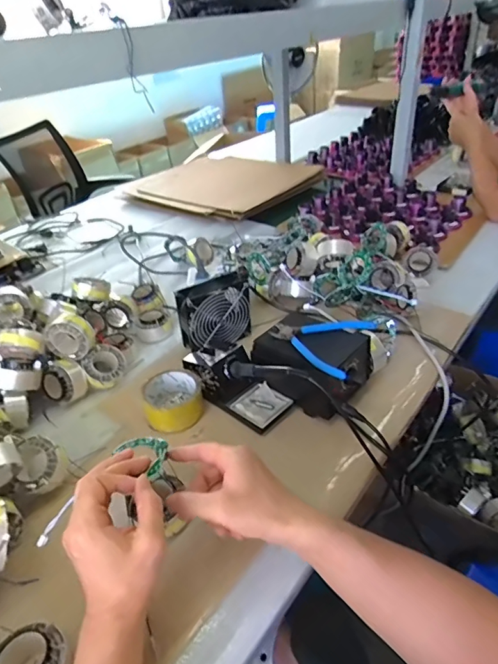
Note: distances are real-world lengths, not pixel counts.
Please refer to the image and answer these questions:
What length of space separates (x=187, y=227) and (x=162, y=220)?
104 mm

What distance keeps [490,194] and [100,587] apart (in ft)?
3.91

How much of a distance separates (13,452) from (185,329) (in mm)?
323

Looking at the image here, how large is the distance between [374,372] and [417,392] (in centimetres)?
6.8

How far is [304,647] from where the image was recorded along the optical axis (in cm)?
89.0

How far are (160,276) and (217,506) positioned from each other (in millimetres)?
732

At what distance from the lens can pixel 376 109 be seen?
7.051 ft

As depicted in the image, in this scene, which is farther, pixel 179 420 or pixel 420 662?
pixel 179 420

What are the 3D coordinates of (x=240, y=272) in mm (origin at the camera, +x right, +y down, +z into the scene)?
(-17, -118, 891)

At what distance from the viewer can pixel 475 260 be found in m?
1.08

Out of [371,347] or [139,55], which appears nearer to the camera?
[371,347]

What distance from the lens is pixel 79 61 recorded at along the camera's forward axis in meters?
0.59

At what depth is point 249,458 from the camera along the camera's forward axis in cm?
44.7

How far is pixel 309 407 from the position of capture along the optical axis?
2.065ft

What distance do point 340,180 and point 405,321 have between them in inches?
36.84

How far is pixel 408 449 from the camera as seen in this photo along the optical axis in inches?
43.32

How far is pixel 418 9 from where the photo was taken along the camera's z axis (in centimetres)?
113.1

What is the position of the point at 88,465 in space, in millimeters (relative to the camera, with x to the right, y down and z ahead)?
(-213, 178, 593)

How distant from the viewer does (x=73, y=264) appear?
44.60 inches

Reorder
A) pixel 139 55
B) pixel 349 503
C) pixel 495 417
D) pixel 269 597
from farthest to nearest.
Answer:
1. pixel 139 55
2. pixel 495 417
3. pixel 349 503
4. pixel 269 597

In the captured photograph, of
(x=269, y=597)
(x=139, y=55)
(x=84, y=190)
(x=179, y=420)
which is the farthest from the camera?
(x=84, y=190)

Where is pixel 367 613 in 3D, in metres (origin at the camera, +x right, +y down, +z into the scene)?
(0.112, 0.266, 0.421)
